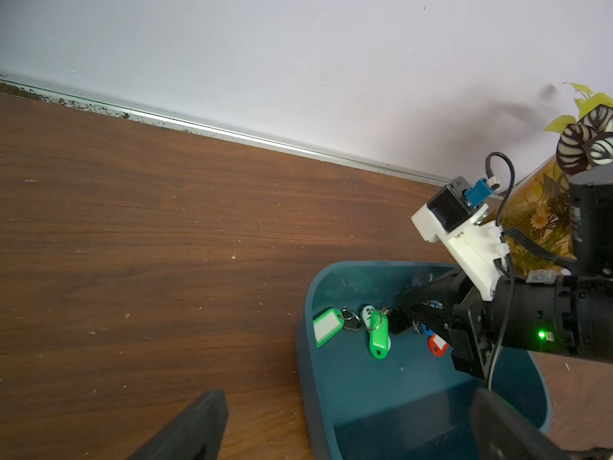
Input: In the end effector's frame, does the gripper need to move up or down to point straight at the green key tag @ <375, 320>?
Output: Down
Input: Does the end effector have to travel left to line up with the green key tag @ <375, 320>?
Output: No
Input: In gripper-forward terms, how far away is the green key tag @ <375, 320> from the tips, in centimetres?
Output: 15.1 centimetres
